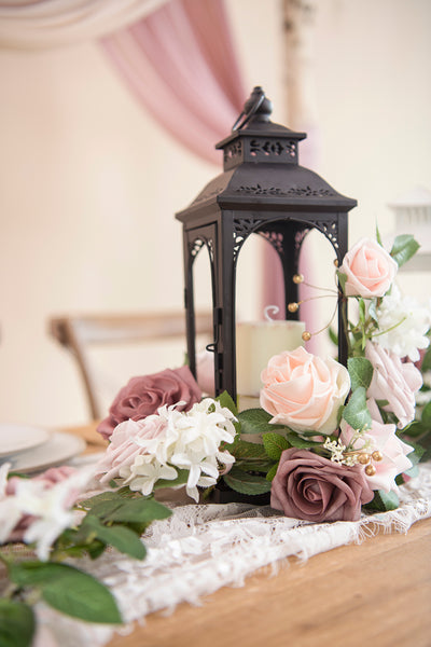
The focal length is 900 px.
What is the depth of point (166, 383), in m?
0.795
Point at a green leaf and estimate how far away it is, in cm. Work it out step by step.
Location: (68, 590)
Opposite edges: (12, 564), (120, 615)
Span in pixels = √((120 - 12)² + (615 - 564)²) = 119 px
Real span ≈ 7.6 cm
Depth = focal length × real span / span in pixels = 900 × 7.6 / 119 = 57.5 cm
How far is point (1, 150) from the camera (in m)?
2.124
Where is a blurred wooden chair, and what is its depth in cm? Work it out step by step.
Location: (117, 336)
Opposite edges: (68, 349), (210, 317)
Span in pixels = √((210 - 68)² + (349 - 317)²) = 146 px
Real span ≈ 25.5 cm
Depth = focal length × real span / span in pixels = 900 × 25.5 / 146 = 157.2 cm
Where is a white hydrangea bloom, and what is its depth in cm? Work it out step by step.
Location: (182, 448)
Opposite edges: (124, 483), (234, 416)
Span in pixels = √((234 - 124)² + (483 - 416)²) = 129 px
Real span ≈ 10.0 cm
Depth = focal length × real span / span in pixels = 900 × 10.0 / 129 = 69.8 cm
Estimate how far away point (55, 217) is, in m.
2.209
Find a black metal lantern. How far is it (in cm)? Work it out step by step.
Location: (258, 210)
Opposite edges: (217, 394), (270, 102)
Span in pixels = √((270 - 217)² + (394 - 102)²) = 297 px
Real span ≈ 25.8 cm
Depth = focal length × real span / span in pixels = 900 × 25.8 / 297 = 78.2 cm
